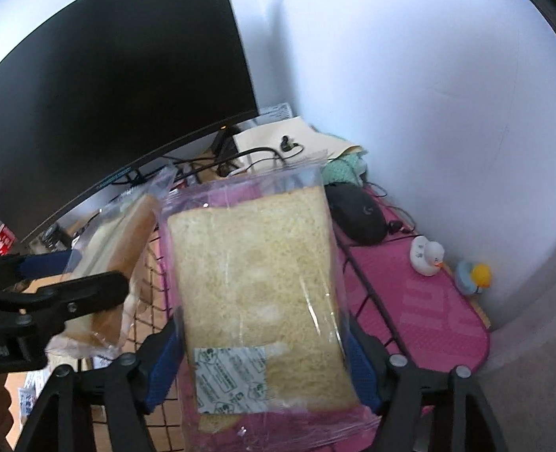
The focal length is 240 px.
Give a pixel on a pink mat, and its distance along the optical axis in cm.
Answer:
(422, 313), 21.8 cm

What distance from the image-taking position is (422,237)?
0.851ft

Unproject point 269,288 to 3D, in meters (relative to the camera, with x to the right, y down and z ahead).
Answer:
(-0.003, 0.026, 0.100)

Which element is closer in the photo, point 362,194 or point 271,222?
point 271,222

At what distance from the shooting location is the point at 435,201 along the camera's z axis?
27.6 cm

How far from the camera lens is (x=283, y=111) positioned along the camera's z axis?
50.4 cm

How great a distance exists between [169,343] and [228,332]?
2.5 cm

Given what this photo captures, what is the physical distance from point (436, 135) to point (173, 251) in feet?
0.974

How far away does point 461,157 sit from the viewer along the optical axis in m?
0.211

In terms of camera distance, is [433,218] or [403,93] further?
[433,218]

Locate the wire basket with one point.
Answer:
(362, 286)

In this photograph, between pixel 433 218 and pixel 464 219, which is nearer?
pixel 464 219

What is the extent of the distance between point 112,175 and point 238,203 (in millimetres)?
358

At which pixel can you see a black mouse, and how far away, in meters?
[359,214], 0.298 meters

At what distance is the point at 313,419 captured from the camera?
0.268 feet

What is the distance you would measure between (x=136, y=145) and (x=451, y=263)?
504 mm

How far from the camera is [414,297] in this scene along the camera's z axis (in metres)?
0.232

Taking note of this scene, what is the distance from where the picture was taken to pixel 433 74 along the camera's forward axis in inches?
7.44

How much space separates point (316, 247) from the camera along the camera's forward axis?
11.0 centimetres

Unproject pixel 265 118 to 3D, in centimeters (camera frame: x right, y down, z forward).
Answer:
(-2.4, -23.5, 49.3)
